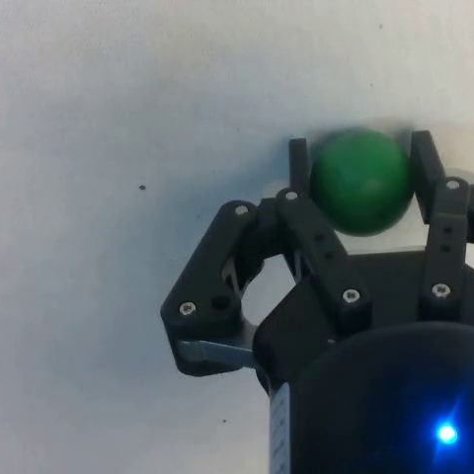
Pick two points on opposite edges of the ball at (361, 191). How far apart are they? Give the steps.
Actual size: about 4.4 cm
Edge pixels: (361, 128), (361, 235)
Apparent size = 235 - 128 = 107 px
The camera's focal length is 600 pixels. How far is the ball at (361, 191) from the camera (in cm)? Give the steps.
Depth = focal length * actual size / apparent size = 600 * 4.4 / 107 = 24.7 cm
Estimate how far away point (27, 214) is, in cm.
28.3
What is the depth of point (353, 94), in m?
0.25
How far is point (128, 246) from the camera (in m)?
0.30
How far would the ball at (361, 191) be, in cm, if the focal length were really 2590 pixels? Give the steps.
Depth = focal length * actual size / apparent size = 2590 * 4.4 / 107 = 106.5 cm
